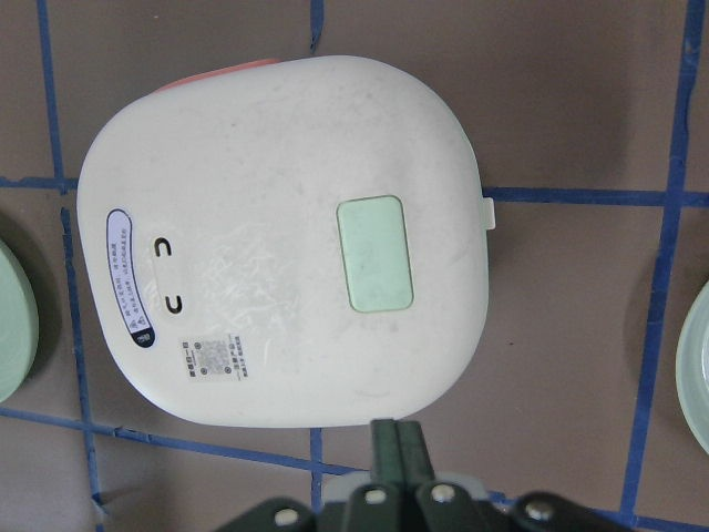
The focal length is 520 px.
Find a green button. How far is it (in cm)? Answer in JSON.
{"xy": [372, 229], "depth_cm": 19.9}
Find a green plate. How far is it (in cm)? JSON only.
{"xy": [18, 307], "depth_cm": 48.0}
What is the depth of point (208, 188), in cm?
21.4
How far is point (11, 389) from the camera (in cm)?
49.7
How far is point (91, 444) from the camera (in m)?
0.516
